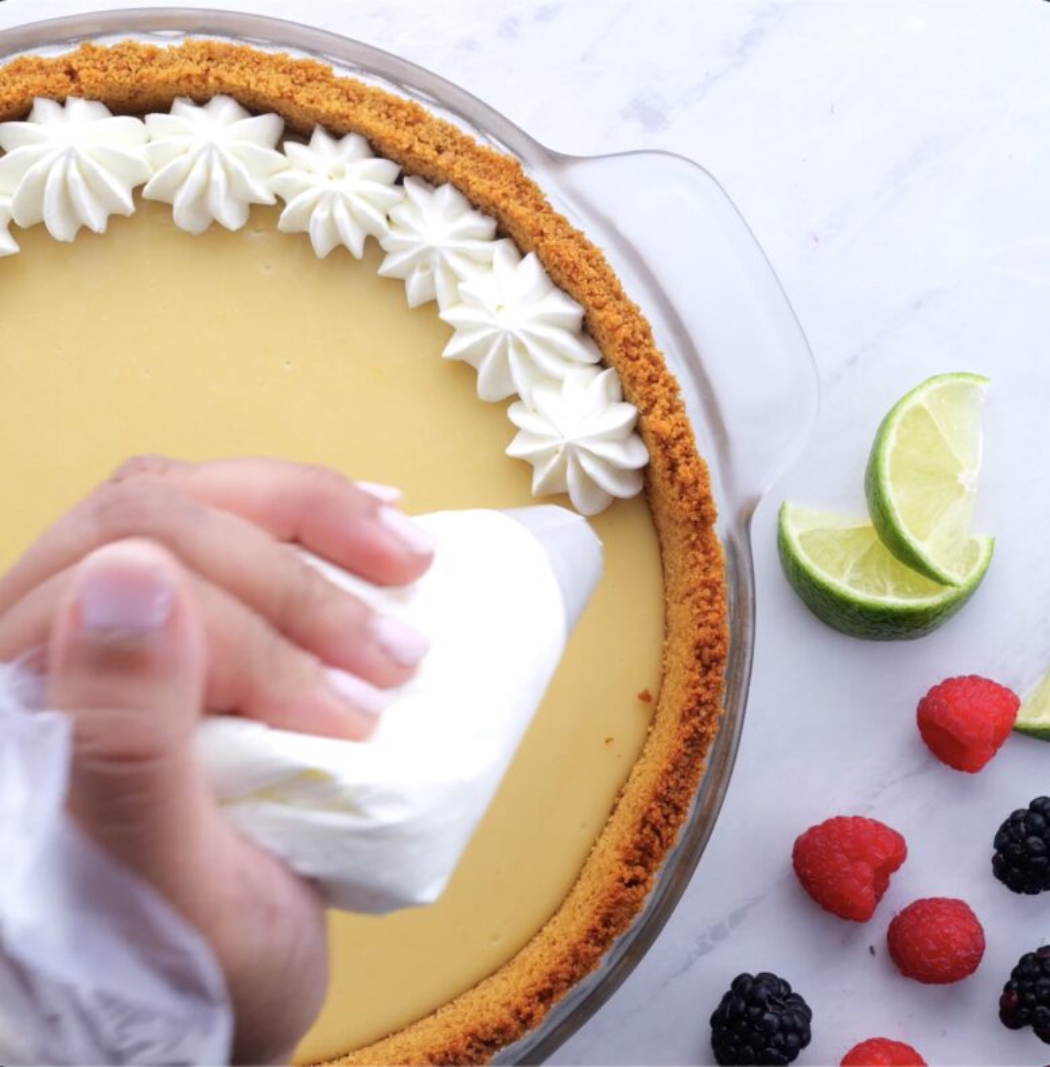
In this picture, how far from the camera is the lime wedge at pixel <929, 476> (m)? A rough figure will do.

approx. 0.50 metres

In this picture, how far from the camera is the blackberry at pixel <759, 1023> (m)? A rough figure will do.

approx. 0.49 metres

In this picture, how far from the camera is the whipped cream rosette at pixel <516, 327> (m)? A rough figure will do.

approx. 0.44 metres

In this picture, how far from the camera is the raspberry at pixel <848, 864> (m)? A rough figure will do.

approx. 0.49 metres

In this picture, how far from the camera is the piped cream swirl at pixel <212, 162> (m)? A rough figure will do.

approx. 0.44 metres

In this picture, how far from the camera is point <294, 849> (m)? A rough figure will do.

approx. 0.35 metres

